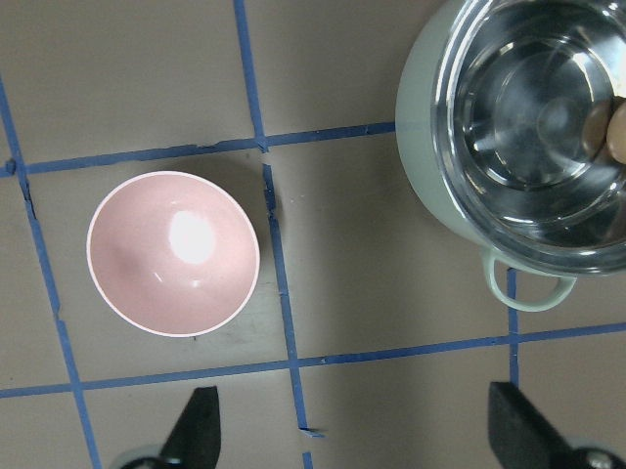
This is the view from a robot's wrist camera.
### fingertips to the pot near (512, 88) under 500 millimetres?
Yes

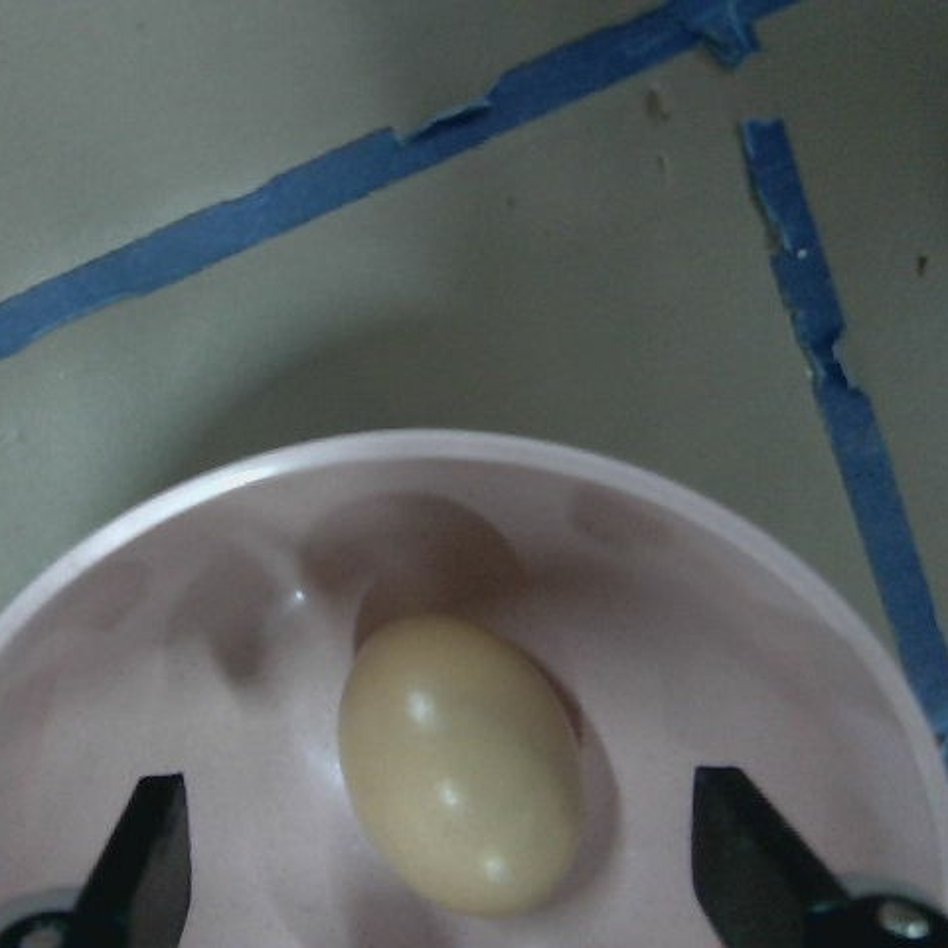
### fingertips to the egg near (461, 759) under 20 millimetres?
Yes

